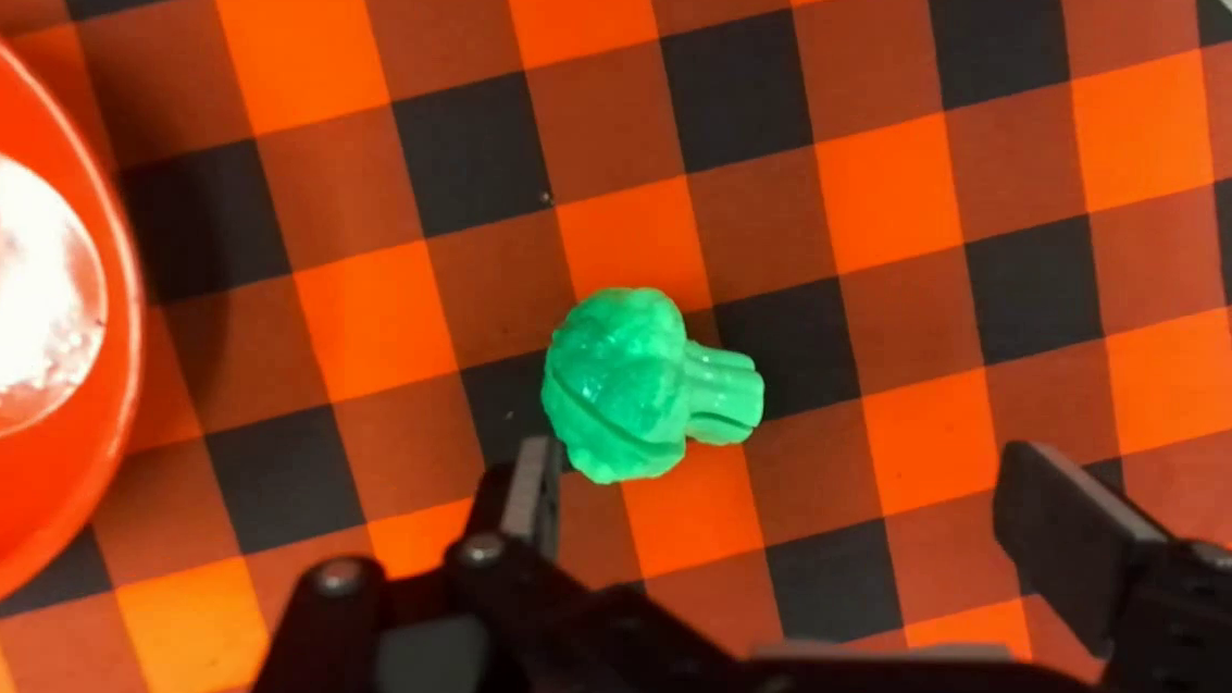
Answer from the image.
teleop here, will the green block fit between the pads at 3.3 inches open? Write 1 for yes and 0 for no. -> 1
Depth estimate for the green block, please. Use inches. Tell me briefly. -> Close to 8.2 inches.
